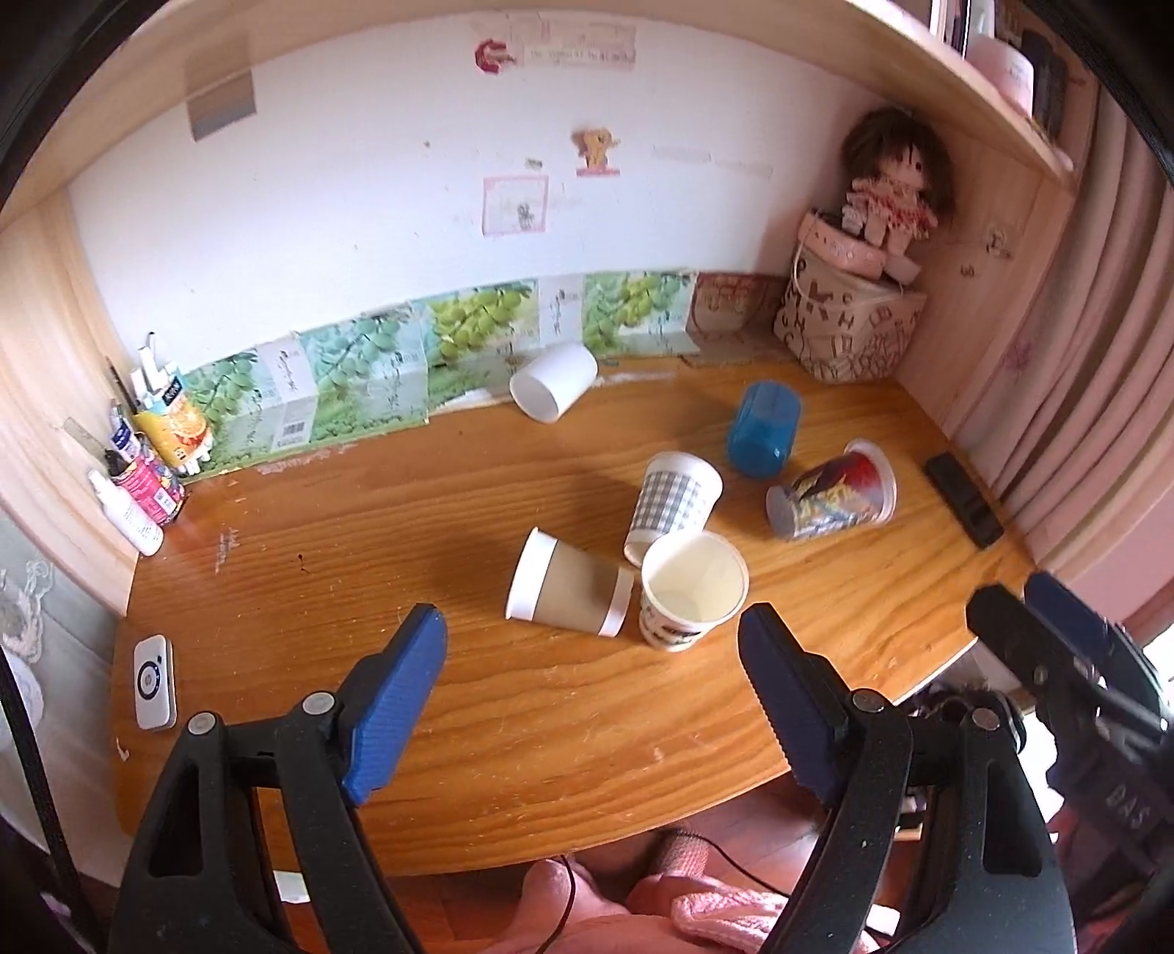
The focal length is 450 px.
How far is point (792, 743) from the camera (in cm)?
7.5
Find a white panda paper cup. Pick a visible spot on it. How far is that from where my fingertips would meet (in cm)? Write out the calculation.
Where the fingertips would meet: pixel (587, 608), depth ≈ 13.1 cm
White panda paper cup: pixel (682, 485), depth ≈ 36.5 cm
Ahead = object depth − fingertip depth = 36.5 − 13.1 = 23.4 cm
Right of the fingertips ≈ 7.7 cm
Down from the fingertips ≈ -3.9 cm
Distance = √(ahead² + right² + down²) = √(23.4² + 7.7² + (-3.9)²) = 24.9 cm
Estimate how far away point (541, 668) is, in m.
0.329
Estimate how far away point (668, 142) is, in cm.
40.0
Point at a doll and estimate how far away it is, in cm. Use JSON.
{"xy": [899, 164], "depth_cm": 36.5}
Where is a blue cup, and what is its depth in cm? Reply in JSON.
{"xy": [760, 442], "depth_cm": 42.4}
